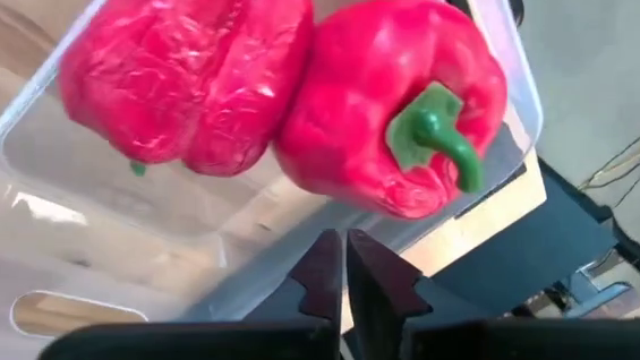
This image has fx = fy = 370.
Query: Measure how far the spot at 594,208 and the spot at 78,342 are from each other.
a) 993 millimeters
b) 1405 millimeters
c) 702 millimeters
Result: b
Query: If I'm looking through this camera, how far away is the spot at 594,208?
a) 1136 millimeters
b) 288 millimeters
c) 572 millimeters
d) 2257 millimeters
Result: a
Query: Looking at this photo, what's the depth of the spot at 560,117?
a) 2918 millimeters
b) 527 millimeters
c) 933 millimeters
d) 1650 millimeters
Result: d
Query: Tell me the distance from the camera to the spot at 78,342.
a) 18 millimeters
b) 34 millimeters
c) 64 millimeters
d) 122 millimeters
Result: b
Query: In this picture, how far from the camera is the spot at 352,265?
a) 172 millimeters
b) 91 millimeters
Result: b
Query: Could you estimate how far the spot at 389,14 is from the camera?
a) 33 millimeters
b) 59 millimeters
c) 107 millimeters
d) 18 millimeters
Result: c
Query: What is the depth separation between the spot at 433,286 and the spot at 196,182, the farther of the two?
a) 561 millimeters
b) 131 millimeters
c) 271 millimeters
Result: b
